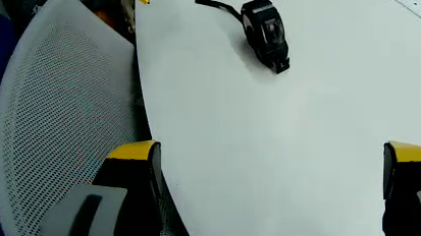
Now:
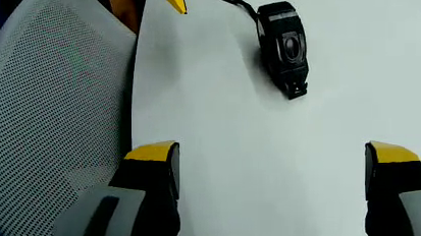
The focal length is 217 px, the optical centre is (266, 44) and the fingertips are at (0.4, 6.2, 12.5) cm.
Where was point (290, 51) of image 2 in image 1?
[272, 34]
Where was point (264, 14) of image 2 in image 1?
[248, 9]
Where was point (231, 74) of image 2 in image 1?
[224, 62]
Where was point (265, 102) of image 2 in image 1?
[255, 77]
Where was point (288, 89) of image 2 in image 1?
[275, 65]
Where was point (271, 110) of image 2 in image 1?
[261, 83]
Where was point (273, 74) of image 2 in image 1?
[261, 56]
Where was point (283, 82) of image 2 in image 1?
[270, 61]
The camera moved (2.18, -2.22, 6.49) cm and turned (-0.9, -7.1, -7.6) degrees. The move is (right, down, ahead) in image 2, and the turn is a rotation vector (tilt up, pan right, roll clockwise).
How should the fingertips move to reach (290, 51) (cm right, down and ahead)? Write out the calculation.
In image 1: (272, 34)
Lens distortion: small
Corrected for the turn = (272, 34) rotated by (0.9, 7.1, 7.6) degrees = (301, 33)
Parallax in y = 33 - 51 = -18 px
Pixels from centre = 33 - 44 = -11 px
Depth = (focal length * move down - pixels from centre * move ahead) / parallax = (217 * (-2.22) - (-11) * 6.49) / (-18) = (-481.74 - (-71.39)) / (-18) = -410.35 / (-18) = 22.8 cm
Right of the camera = (x - centre x) * depth / focal length = (290 - 266) * 22.8 / 217 = 2.5 cm
Down from the camera = (y - centre y) * depth / focal length = (51 - 44) * 22.8 / 217 = 0.7 cm
From the fingertips = (right, down, depth) - fingertips = (2.5, 0.7, 22.8) - (0.4, 6.2, 12.5) = (2.1, -5.5, 10.3) cm
Would the fingertips close on that exact spot? no
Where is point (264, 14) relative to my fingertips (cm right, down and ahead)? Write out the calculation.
In image 1: (248, 9)
Lens distortion: small
Corrected for the turn = (248, 9) rotated by (0.9, 7.1, 7.6) degrees = (280, 5)
Parallax in x = 280 - 264 = 16 px
Pixels from centre = 280 - 266 = 14 px
Depth = (focal length * move right - pixels from centre * move ahead) / parallax = (217 * 2.18 - 14 * 6.49) / 16 = (473.06 - 90.86) / 16 = 382.2 / 16 = 23.9 cm
Right of the camera = (x - centre x) * depth / focal length = (264 - 266) * 23.9 / 217 = -0.2 cm
Down from the camera = (y - centre y) * depth / focal length = (14 - 44) * 23.9 / 217 = -3.3 cm
From the fingertips = (right, down, depth) - fingertips = (-0.2, -3.3, 23.9) - (0.4, 6.2, 12.5) = (-0.6, -9.5, 11.4) cm
Would the fingertips close on that exact spot? no
